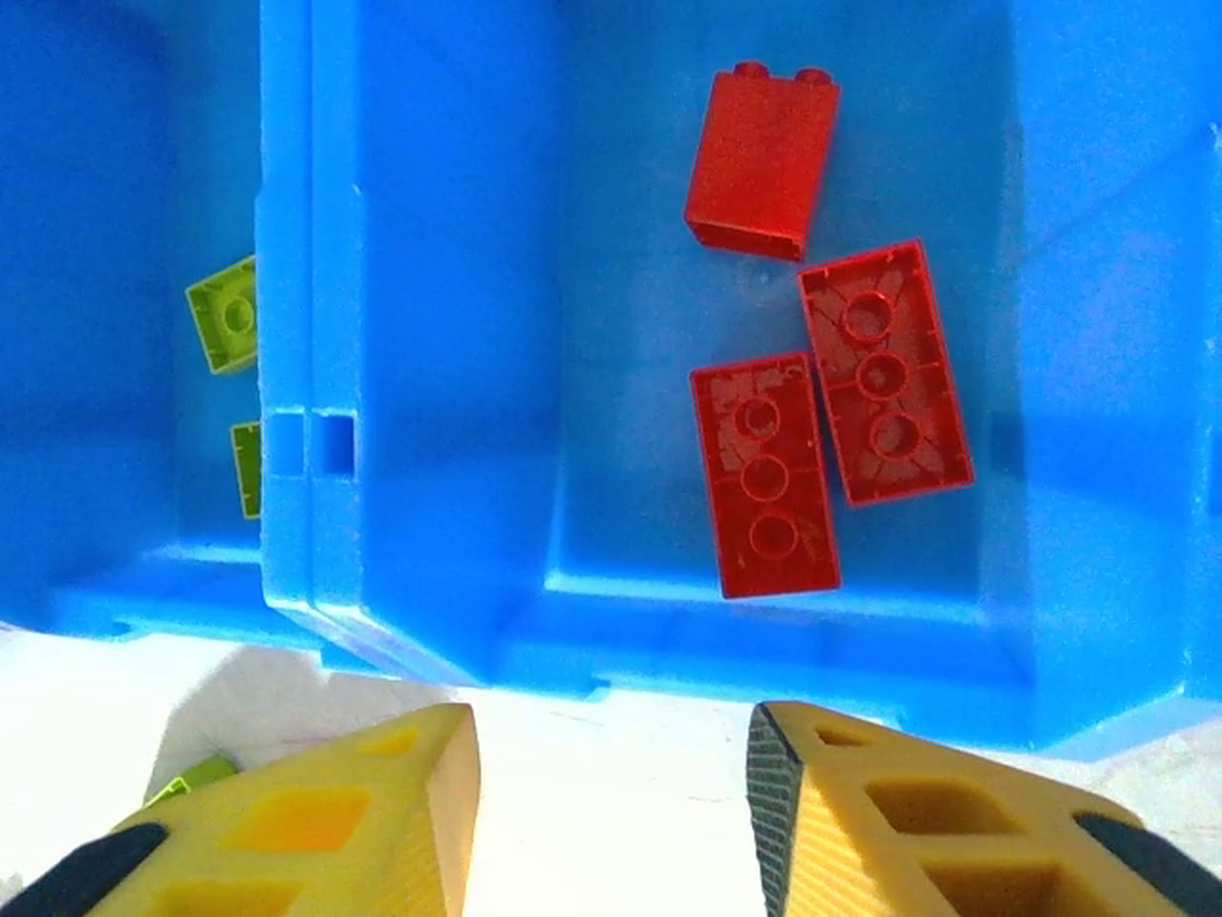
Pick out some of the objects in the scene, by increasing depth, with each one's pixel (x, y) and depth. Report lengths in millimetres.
blue plastic bin: [487, 304], 186 mm
red toy brick: [766, 138], 189 mm
red toy brick: [888, 390], 197 mm
red toy brick: [766, 480], 205 mm
green toy brick: [245, 438], 247 mm
green toy brick: [222, 304], 261 mm

